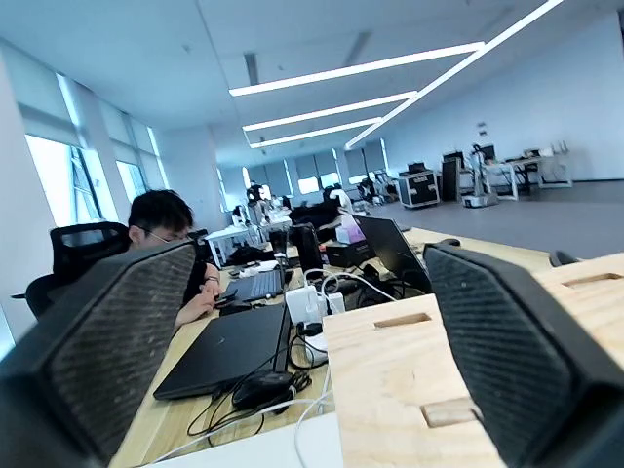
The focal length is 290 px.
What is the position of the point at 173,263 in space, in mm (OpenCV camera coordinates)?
(-38, 6, 83)

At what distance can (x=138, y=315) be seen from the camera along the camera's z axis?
2.68 inches

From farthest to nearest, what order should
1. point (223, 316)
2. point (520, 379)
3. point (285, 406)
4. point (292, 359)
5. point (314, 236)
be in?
1. point (314, 236)
2. point (223, 316)
3. point (292, 359)
4. point (285, 406)
5. point (520, 379)

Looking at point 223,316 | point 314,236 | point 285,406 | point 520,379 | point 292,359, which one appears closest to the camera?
point 520,379

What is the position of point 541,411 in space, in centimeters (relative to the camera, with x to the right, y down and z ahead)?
(3.8, 2.8, 4.9)

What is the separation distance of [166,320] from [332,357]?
0.448 feet

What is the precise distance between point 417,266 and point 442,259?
70.3cm

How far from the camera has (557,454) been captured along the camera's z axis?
0.05 meters

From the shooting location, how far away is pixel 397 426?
0.457 ft

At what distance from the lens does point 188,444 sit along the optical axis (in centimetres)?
44.5

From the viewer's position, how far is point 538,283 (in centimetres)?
6.1

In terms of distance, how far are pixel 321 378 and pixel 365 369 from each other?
15.79 inches

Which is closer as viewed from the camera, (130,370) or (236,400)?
(130,370)

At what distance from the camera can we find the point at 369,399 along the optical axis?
158 millimetres

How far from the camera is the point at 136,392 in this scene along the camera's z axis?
6.7 centimetres

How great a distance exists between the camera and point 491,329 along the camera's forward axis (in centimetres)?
6.2

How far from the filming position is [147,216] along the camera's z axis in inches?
39.44

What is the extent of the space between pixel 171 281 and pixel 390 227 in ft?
2.37

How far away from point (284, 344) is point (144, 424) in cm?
28.3

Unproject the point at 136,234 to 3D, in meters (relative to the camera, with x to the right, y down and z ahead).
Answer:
(-0.584, -0.023, 1.003)

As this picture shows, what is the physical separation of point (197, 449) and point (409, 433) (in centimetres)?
42.7

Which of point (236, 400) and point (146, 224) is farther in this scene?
point (146, 224)

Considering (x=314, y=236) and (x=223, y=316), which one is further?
(x=314, y=236)
